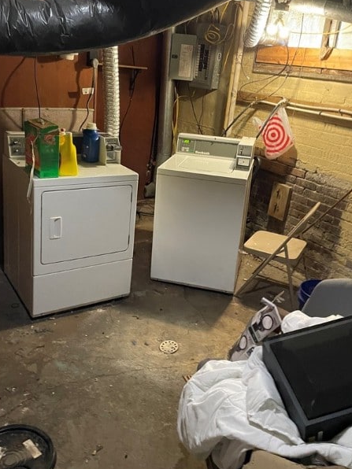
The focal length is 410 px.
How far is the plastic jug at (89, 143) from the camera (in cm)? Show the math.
Edges: (92, 122), (90, 163)
Real span: about 28.4 cm
Span in the image = sqrt((92 - 90)^2 + (163 - 122)^2) = 41 px
Distance = focal length * real span / span in the image = 410 * 28.4 / 41 = 284.0 cm
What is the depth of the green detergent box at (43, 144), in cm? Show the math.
Edges: (41, 118), (42, 178)
Real span: about 34.6 cm
Span in the image = sqrt((42 - 41)^2 + (178 - 118)^2) = 60 px
Distance = focal length * real span / span in the image = 410 * 34.6 / 60 = 236.4 cm
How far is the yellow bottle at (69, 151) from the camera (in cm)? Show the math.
Edges: (68, 131), (68, 176)
Real span: about 27.2 cm
Span in the image = 176 - 131 = 45 px
Distance = focal length * real span / span in the image = 410 * 27.2 / 45 = 247.8 cm
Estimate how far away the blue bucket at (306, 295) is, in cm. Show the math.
Edges: (319, 279), (299, 309)
Real span: about 23.4 cm
Span in the image = sqrt((319 - 299)^2 + (309 - 279)^2) = 36 px
Distance = focal length * real span / span in the image = 410 * 23.4 / 36 = 266.5 cm
